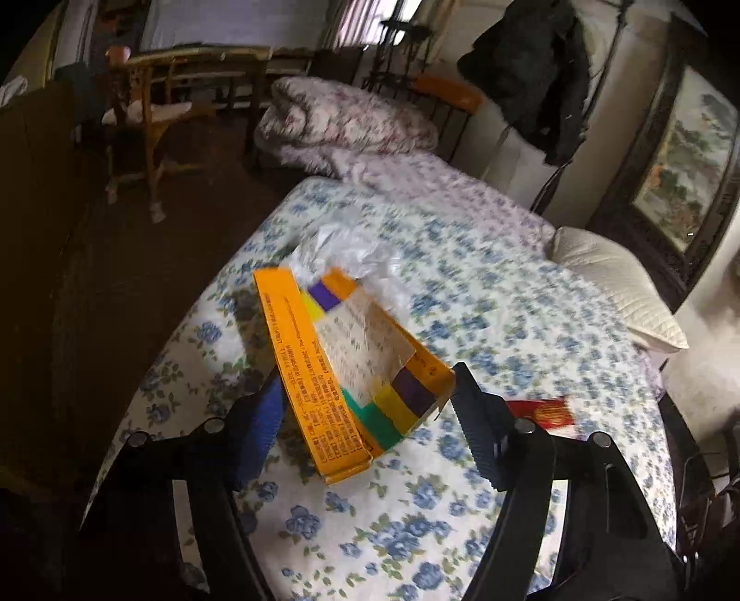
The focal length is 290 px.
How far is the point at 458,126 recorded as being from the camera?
4.856 feet

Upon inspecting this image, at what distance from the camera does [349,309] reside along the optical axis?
0.469 feet

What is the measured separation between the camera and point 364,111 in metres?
1.040

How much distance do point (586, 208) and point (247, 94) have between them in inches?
125.04

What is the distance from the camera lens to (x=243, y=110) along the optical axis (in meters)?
2.348

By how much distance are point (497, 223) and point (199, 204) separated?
1256 millimetres

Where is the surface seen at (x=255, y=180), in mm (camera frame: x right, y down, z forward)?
(-620, -622, 1344)

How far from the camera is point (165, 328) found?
664 millimetres

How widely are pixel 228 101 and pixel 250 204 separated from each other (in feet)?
5.182

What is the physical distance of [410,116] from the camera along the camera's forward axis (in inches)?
48.39

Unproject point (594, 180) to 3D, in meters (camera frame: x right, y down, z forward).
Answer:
(1.058, -0.551, 0.958)

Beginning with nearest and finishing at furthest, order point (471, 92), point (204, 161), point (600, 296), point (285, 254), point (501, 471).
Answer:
point (501, 471) → point (285, 254) → point (600, 296) → point (471, 92) → point (204, 161)

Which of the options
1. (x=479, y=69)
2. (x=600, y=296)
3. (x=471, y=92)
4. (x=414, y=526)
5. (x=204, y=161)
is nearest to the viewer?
(x=414, y=526)

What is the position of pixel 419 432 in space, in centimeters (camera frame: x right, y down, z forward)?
(2.6, 7.3, 13.9)

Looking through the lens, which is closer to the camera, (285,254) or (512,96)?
(285,254)

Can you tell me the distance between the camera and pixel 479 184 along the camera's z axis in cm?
116.3

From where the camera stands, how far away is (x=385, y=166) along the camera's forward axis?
1043mm

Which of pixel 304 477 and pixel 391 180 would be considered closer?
pixel 304 477

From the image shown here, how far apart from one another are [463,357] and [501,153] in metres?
1.509

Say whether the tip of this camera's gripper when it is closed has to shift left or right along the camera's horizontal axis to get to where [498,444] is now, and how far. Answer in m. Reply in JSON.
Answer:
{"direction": "right", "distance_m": 0.036}

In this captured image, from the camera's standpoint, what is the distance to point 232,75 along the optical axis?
3.776ft

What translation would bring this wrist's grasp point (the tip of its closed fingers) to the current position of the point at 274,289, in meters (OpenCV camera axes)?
(-0.047, -0.038, 0.003)

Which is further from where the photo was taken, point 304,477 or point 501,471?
point 304,477

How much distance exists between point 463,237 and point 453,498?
0.879ft

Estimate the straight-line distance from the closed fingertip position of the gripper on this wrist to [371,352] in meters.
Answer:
0.011

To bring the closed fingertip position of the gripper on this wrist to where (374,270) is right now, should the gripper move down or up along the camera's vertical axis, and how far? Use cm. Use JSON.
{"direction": "up", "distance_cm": 5.1}

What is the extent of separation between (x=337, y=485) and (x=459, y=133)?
6.076ft
